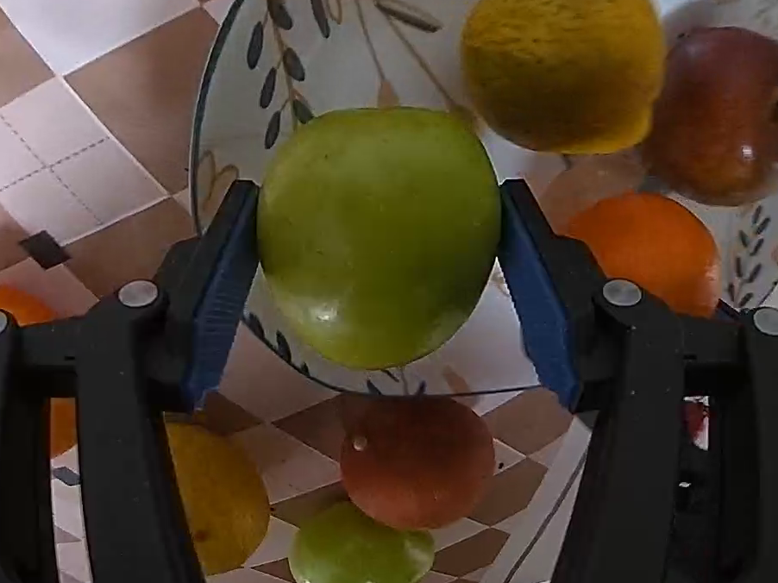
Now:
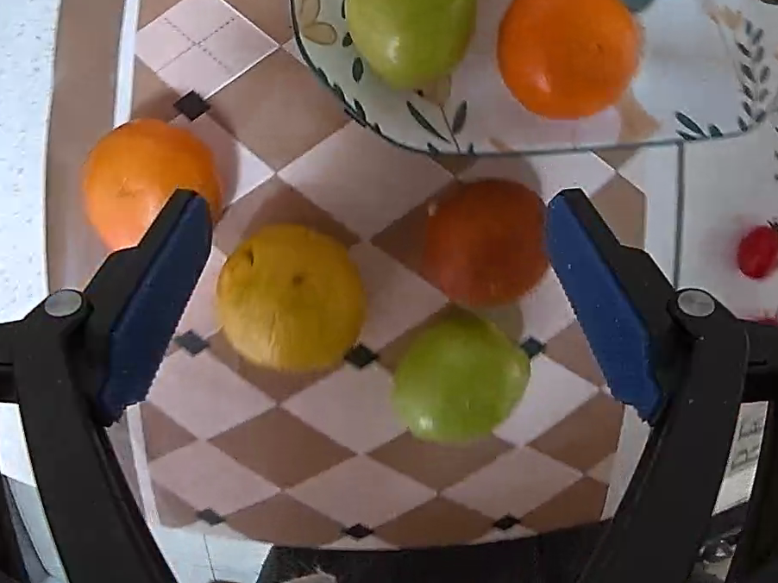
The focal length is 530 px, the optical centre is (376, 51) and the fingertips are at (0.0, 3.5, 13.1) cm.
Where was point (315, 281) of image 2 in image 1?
[216, 527]
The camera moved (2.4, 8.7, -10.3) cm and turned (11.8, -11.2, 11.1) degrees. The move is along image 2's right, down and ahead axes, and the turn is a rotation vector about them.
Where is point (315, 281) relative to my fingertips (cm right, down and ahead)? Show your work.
In image 1: (216, 527)
Lens distortion: too large to triangulate
Depth by eye ≈ 18.2 cm
Right of the camera ≈ -2.3 cm
Down from the camera ≈ 8.5 cm
From the fingertips = (right, down, depth) - fingertips = (-2.3, 8.5, 18.2) - (0.0, 3.5, 13.1) = (-2.3, 5.0, 5.1) cm
If I closed now, would that point be between the fingertips? no
